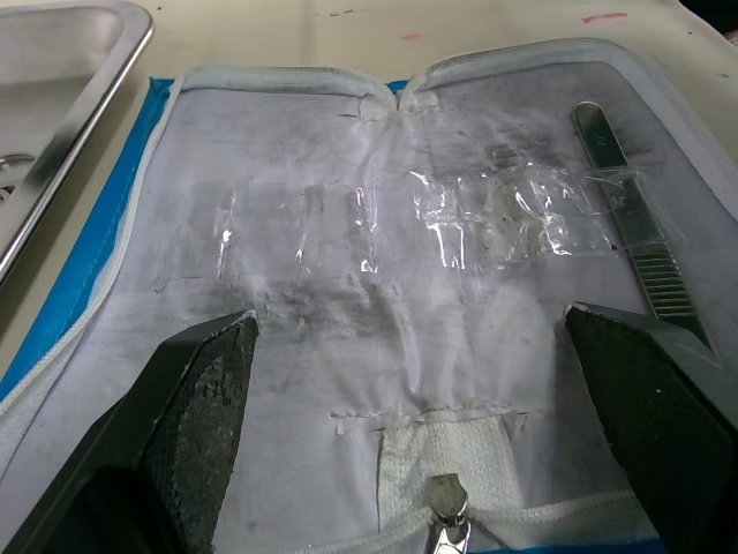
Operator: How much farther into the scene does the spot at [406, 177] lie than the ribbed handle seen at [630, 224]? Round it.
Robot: Around 2 centimetres, I think.
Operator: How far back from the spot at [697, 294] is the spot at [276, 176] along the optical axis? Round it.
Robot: That's about 4 centimetres.
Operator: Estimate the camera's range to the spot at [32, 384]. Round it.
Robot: It's about 10 centimetres away.
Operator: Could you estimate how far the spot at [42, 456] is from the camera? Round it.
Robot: Roughly 9 centimetres from the viewpoint.
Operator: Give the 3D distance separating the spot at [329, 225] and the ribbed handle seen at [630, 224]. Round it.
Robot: About 8 centimetres apart.
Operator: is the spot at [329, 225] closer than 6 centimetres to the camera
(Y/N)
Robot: N
